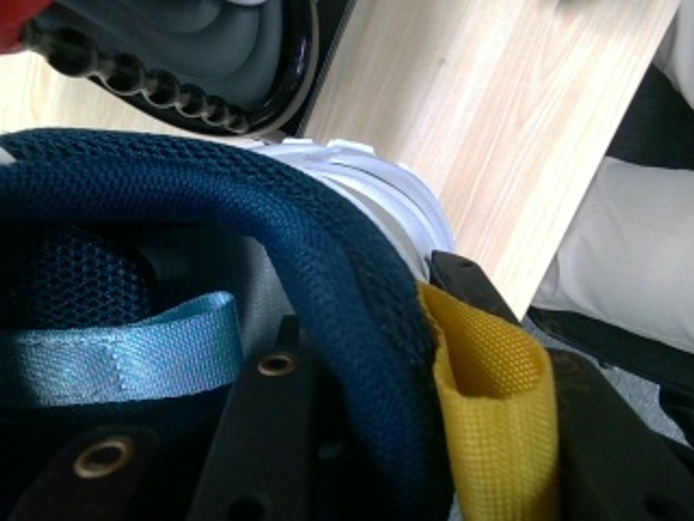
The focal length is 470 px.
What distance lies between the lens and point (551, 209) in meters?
0.389

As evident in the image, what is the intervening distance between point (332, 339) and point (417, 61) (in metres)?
0.364

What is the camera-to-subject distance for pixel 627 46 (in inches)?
14.31

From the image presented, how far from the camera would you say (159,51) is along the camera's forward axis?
205 mm

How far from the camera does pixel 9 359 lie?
0.299 ft

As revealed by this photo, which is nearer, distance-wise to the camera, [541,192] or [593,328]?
[541,192]

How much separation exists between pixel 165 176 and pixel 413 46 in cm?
35.4

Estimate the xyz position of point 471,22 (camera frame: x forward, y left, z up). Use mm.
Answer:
(377, -101, 192)

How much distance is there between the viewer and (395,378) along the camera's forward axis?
7.1cm

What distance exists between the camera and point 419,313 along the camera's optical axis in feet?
0.257

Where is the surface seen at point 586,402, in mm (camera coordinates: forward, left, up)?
(66, -34, -20)

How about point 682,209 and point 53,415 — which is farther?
point 682,209

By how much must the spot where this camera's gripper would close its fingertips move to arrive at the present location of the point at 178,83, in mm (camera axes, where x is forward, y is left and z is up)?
(111, 91, 91)

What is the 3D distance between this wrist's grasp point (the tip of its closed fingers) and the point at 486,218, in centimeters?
30.8

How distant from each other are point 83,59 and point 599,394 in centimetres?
18.3

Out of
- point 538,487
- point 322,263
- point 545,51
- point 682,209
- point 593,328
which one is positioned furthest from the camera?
point 593,328

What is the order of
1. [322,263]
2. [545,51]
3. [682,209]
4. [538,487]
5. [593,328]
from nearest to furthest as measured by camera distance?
1. [538,487]
2. [322,263]
3. [545,51]
4. [682,209]
5. [593,328]

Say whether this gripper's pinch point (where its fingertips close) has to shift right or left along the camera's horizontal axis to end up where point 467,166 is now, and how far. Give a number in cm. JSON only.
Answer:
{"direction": "right", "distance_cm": 9.1}

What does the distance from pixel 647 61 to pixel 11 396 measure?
444 millimetres

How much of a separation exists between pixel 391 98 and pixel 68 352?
0.352 metres

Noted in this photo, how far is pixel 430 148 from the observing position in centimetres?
39.7

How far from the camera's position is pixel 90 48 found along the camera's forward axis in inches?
6.43

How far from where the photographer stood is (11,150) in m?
0.082

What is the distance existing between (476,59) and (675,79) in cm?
24.0

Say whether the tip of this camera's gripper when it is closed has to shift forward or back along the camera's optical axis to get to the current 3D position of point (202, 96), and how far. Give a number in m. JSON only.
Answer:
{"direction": "forward", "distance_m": 0.128}

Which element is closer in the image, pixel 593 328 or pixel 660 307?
pixel 660 307

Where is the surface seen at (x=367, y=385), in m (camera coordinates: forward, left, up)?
(0.072, -0.003, -0.019)
